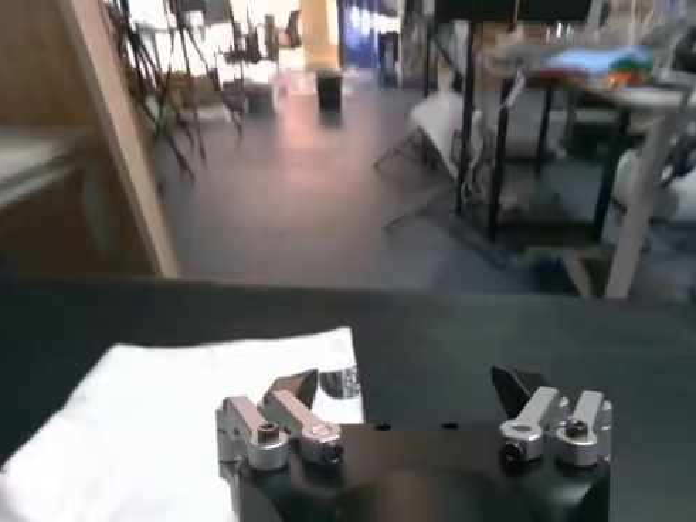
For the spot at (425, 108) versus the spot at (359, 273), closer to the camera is the spot at (359, 273).
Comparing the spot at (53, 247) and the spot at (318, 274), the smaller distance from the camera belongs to the spot at (53, 247).
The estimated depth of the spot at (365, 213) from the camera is 2.61 m.
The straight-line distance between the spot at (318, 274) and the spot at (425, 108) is 1.49 m.
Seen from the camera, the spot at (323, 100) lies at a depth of 4.94 m.
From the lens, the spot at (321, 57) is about 5.71 m away.
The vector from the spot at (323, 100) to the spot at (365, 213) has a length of 2.75 m.
